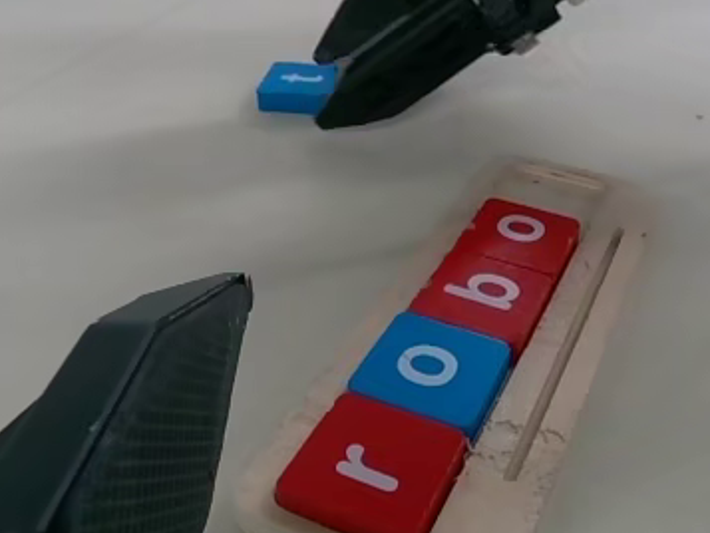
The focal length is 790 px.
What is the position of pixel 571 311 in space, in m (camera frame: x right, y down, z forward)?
(0.058, 0.012, 0.204)

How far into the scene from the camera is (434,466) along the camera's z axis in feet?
0.514

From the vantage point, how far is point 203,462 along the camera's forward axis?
0.286ft

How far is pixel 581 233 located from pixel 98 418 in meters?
0.193

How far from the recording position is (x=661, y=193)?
259 millimetres

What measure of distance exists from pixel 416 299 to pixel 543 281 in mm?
36

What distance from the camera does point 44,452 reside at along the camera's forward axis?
0.065 metres

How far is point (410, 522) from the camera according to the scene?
14.6 cm

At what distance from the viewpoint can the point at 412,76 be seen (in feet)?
0.899

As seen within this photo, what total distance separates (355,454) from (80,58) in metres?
0.280

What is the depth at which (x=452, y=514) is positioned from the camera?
0.500ft

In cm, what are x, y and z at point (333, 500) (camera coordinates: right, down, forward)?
(-0.4, 4.5, 15.2)

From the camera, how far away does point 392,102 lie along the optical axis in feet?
0.923

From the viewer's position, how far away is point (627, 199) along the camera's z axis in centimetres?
25.0

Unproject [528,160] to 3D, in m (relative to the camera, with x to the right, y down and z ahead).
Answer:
(0.059, -0.036, 0.264)

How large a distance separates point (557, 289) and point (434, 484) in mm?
80

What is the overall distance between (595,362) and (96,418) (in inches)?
5.72
